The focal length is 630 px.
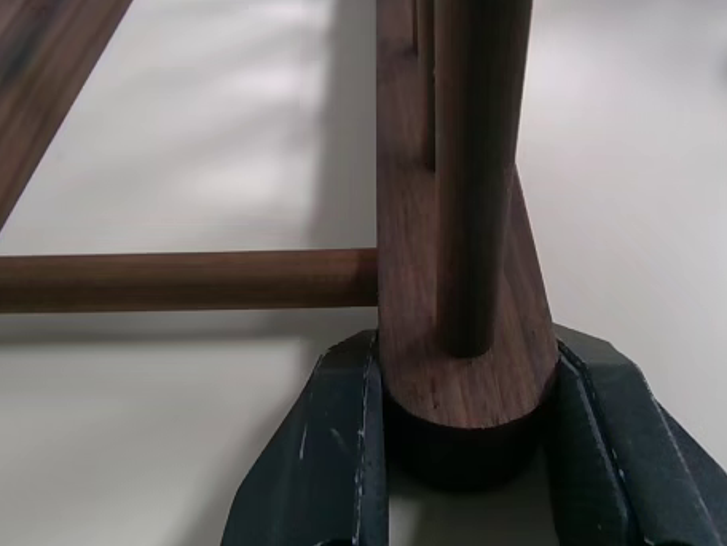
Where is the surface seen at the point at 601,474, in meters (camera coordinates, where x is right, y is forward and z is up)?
(0.025, 0.064, -0.021)

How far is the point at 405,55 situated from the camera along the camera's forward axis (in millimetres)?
134

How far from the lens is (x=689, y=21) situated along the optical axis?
0.18 m

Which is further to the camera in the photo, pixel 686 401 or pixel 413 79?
pixel 413 79

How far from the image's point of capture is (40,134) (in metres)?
0.16

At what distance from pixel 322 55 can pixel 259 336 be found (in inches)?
3.97

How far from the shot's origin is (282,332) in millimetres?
114

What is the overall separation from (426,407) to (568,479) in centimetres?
2.0

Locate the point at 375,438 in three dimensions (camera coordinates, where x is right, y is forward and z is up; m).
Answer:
(0.001, 0.072, -0.019)

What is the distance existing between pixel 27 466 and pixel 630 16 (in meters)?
0.20

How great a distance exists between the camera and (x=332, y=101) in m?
0.17

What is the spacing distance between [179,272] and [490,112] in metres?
0.06

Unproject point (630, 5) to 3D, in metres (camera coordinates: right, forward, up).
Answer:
(0.084, 0.193, 0.084)

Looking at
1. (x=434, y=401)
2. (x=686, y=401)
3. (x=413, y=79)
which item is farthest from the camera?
(x=413, y=79)

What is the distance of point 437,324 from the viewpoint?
8.3 centimetres

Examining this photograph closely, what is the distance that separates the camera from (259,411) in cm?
10.2

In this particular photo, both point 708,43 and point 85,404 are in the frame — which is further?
point 708,43

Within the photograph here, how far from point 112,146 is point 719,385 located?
14.3 centimetres

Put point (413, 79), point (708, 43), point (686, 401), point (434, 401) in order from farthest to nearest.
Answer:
point (708, 43), point (413, 79), point (686, 401), point (434, 401)

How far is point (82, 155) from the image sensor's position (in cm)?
15.5

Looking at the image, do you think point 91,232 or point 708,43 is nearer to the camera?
point 91,232

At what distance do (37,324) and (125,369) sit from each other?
0.080ft

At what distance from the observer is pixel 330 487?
63 millimetres
